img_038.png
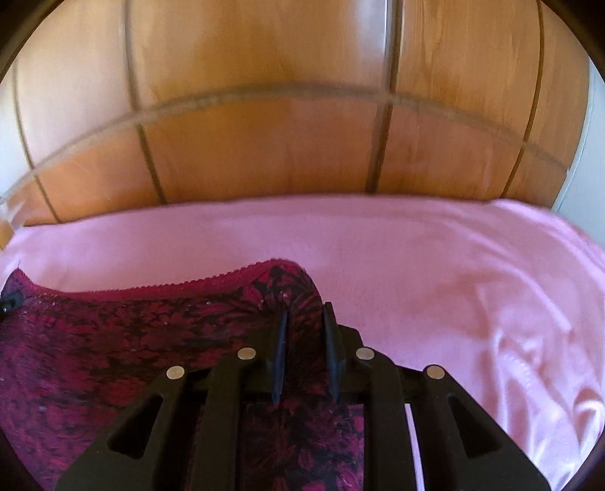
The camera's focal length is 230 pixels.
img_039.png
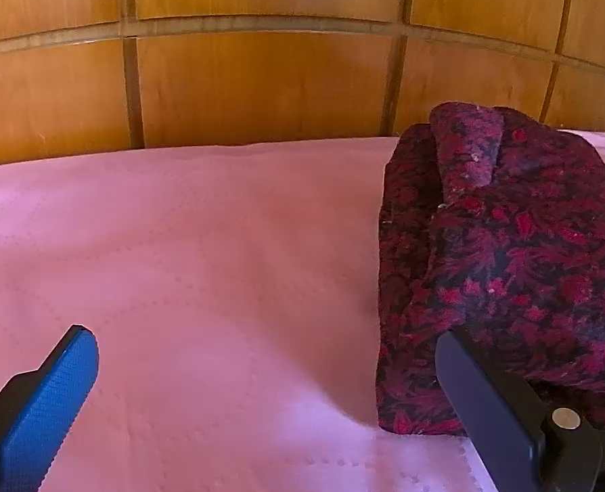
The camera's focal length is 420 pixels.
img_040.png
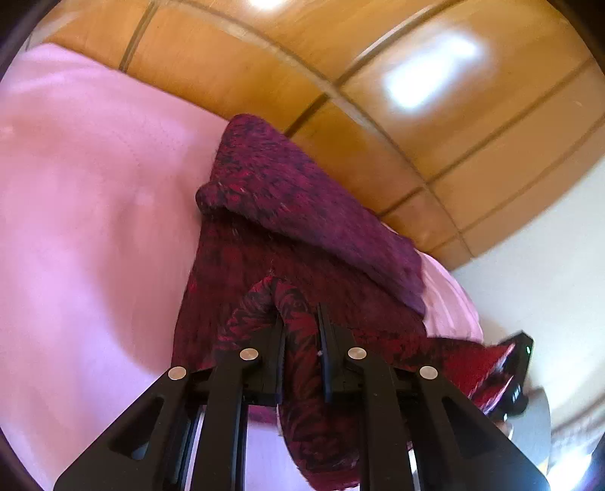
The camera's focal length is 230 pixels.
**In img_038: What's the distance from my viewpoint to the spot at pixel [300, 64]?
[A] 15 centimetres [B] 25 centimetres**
B

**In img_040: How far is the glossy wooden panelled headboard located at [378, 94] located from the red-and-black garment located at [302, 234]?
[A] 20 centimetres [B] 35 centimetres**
B

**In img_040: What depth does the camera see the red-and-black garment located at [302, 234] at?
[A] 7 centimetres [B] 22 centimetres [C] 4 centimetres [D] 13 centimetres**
B

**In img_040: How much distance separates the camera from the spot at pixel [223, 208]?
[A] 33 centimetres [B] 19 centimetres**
B

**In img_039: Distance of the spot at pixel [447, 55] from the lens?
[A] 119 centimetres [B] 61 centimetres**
B

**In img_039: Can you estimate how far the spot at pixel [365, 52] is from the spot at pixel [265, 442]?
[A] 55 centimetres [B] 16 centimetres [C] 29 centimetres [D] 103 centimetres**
A

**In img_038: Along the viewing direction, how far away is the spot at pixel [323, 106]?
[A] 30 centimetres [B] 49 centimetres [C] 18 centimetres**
A

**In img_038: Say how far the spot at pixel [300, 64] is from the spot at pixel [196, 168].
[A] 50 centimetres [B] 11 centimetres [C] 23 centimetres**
C

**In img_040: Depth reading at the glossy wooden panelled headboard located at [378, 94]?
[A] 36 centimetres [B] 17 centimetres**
A

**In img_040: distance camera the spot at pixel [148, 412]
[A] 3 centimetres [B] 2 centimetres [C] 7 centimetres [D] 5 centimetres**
D

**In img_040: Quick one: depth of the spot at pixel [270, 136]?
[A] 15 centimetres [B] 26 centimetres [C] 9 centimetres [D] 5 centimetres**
B

